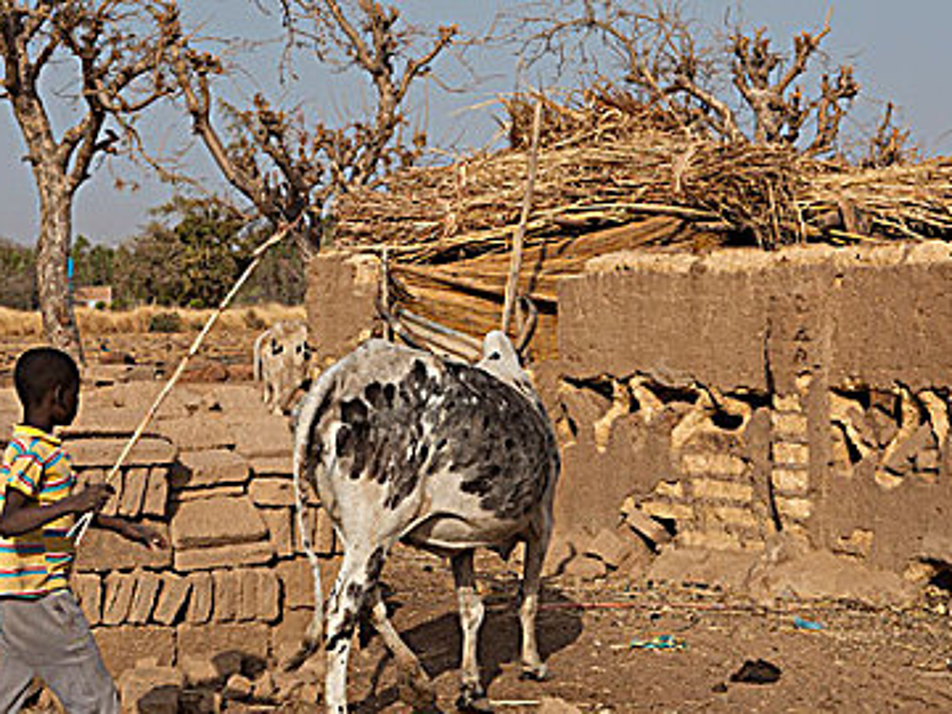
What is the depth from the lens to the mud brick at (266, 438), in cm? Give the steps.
Edges: (234, 438), (291, 438)
Actual span across the view ≈ 32.3 cm
Span in pixels = 291 − 234 = 57 px
Focal length ≈ 1510 px
Depth = focal length × actual span ÷ span in pixels = 1510 × 32.3 ÷ 57 = 855.7 cm
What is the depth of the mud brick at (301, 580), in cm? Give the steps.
Edges: (275, 569), (338, 569)
Actual span across the view ≈ 34.9 cm
Span in pixels = 338 − 275 = 63 px
Depth = focal length × actual span ÷ span in pixels = 1510 × 34.9 ÷ 63 = 836.5 cm
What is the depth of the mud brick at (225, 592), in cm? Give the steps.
Edges: (226, 570), (226, 621)
Actual span across the view ≈ 28.0 cm
Span in pixels = 621 − 570 = 51 px
Depth = focal length × actual span ÷ span in pixels = 1510 × 28.0 ÷ 51 = 829.0 cm
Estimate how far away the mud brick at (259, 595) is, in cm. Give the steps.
Edges: (260, 568), (260, 621)
Actual span across the view ≈ 29.4 cm
Span in pixels = 621 − 568 = 53 px
Depth = focal length × actual span ÷ span in pixels = 1510 × 29.4 ÷ 53 = 837.6 cm
